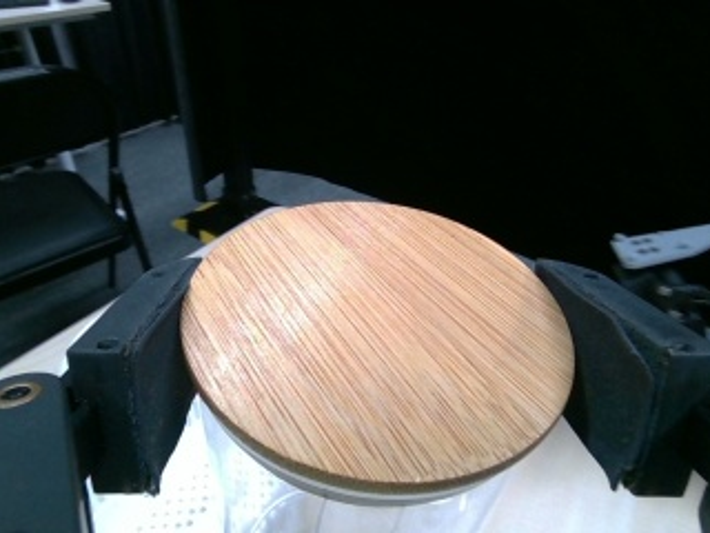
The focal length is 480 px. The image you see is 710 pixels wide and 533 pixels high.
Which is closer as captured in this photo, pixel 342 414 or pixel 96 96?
pixel 342 414

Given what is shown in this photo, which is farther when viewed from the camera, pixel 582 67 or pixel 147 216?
pixel 147 216

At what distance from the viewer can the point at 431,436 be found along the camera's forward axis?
6.0 cm

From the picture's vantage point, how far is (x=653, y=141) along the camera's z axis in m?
0.567

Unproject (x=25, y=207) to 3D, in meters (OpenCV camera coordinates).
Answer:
(-0.734, -0.131, 1.023)

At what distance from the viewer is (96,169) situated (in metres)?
2.058

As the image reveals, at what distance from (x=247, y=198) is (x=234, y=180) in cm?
7.7

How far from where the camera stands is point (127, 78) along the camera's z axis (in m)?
2.302

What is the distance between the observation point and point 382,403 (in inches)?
2.48

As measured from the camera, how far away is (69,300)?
1.397 m

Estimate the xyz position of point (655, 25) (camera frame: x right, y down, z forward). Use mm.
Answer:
(313, -252, 520)

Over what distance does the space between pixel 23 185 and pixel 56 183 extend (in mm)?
76

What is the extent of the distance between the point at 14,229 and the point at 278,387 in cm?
113.5

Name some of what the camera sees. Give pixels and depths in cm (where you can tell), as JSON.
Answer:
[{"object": "jar", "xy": [300, 509]}, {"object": "lid", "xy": [378, 343], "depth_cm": 7.1}]

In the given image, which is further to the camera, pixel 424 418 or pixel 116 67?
pixel 116 67

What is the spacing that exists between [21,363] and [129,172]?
1.878m

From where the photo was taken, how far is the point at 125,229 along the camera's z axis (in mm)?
997

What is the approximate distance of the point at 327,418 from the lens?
0.198 ft
